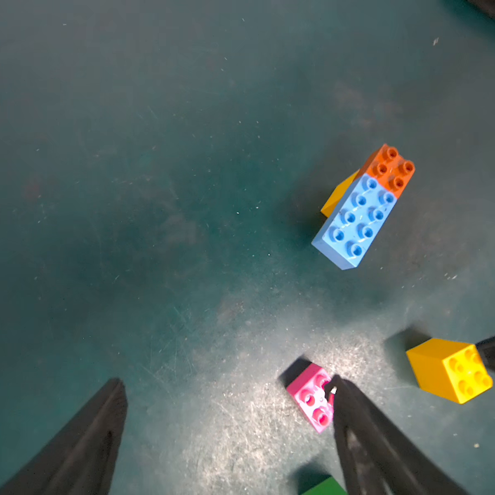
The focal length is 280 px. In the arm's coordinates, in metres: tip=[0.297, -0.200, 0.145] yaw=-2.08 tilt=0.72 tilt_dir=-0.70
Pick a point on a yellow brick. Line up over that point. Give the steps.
Yellow brick: pixel (450, 372)
Spot straight below the gripper: (203, 349)
Gap right in the picture ~ 0.185 m
Gap up in the picture ~ -0.016 m
Picture right, in the arm's axes = (cos(yaw), sin(yaw)) = (cos(-2.08), sin(-2.08)) = (-0.487, -0.873)
Picture up, in the arm's axes = (-sin(yaw), cos(yaw)) = (0.873, -0.487)
Move = gap right * picture right + gap up * picture up = 0.185 * (-0.487, -0.873) + (-0.016) * (0.873, -0.487) = (-0.104, -0.154) m
New position = tip + move = (0.297, -0.200) + (-0.104, -0.154) = (0.193, -0.354) m
Distance to move = sqrt((-0.104)**2 + (-0.154)**2) = 0.186 m
Already lined up (within 0.02 m)? 0.186 >= 0.02, so no
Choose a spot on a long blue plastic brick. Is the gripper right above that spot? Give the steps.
Long blue plastic brick: pixel (351, 227)
Spot straight below the gripper: (203, 349)
Gap right in the picture ~ 0.099 m
Gap up in the picture ~ 0.081 m
Picture right, in the arm's axes = (cos(yaw), sin(yaw)) = (cos(-2.08), sin(-2.08)) = (-0.487, -0.873)
Picture up, in the arm's axes = (-sin(yaw), cos(yaw)) = (0.873, -0.487)
Move = gap right * picture right + gap up * picture up = 0.099 * (-0.487, -0.873) + 0.081 * (0.873, -0.487) = (0.022, -0.126) m
New position = tip + move = (0.297, -0.200) + (0.022, -0.126) = (0.319, -0.326) m
Distance to move = sqrt(0.022**2 + (-0.126)**2) = 0.128 m
Lined up (within 0.02 m)? 0.128 >= 0.02, so no
